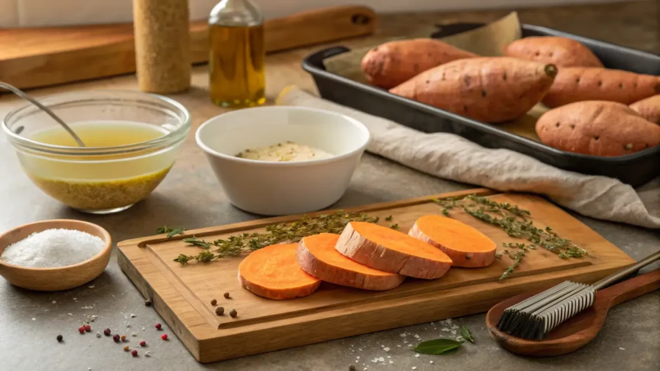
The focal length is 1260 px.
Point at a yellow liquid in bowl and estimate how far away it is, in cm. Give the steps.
Location: (102, 173)
Opposite edges: (26, 171), (173, 161)
Size in the image = √((173 - 26)² + (171 - 161)²) = 147 px
Actual size ≈ 11.8 cm
Depth = focal length × actual size / size in the image = 1260 × 11.8 / 147 = 101.1 cm
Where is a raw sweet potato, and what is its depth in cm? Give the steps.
Location: (482, 87)
Opposite edges: (389, 91), (552, 83)
Size in the image = √((552 - 389)² + (91 - 83)²) = 163 px
Actual size ≈ 15.0 cm
Depth = focal length × actual size / size in the image = 1260 × 15.0 / 163 = 116.0 cm
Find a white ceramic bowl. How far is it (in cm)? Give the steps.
Location: (282, 175)
Opposite edges: (207, 156), (359, 159)
Size in the image = √((359 - 207)² + (159 - 156)²) = 152 px
Actual size ≈ 12.4 cm
Depth = focal length × actual size / size in the image = 1260 × 12.4 / 152 = 102.8 cm
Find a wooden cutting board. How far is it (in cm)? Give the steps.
Location: (347, 303)
Opposite edges: (153, 303), (628, 256)
Size in the image = √((628 - 153)² + (303 - 256)²) = 477 px
Actual size ≈ 33.6 cm
Depth = focal length × actual size / size in the image = 1260 × 33.6 / 477 = 88.8 cm
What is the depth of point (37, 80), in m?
1.31
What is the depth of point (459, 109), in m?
1.18
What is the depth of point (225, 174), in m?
1.01
